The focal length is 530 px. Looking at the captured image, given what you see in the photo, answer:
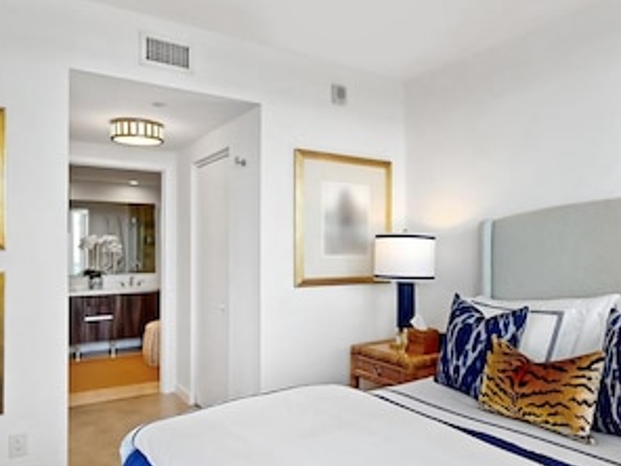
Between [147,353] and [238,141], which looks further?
[147,353]

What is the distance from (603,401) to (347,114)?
2593 millimetres

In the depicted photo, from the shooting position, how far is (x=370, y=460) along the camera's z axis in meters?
1.47

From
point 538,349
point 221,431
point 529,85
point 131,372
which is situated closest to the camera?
point 221,431

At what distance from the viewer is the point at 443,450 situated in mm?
1506

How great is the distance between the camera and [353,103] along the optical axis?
3793mm

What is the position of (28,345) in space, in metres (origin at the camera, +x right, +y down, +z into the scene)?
(-1.36, 0.56, 2.79)

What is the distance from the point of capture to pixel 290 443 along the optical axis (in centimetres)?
163

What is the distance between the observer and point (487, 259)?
310 centimetres

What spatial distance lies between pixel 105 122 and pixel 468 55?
106 inches

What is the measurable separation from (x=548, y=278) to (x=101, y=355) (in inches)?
236

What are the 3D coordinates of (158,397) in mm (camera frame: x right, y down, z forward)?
(-1329, 1498, 4973)

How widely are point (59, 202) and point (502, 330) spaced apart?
2.28 meters

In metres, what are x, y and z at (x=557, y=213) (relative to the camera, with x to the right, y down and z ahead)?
(1.33, -0.11, 2.67)

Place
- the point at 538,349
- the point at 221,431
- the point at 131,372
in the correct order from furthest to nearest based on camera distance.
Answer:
the point at 131,372 > the point at 538,349 > the point at 221,431

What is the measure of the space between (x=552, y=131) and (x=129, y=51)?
2385 millimetres

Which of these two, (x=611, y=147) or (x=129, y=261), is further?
(x=129, y=261)

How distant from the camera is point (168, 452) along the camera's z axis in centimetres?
169

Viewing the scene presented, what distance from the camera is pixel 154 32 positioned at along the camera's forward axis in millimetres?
3129

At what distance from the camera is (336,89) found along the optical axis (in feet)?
12.2

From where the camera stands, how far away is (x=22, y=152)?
110 inches

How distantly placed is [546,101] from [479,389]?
1.68 meters

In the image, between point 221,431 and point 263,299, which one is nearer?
point 221,431
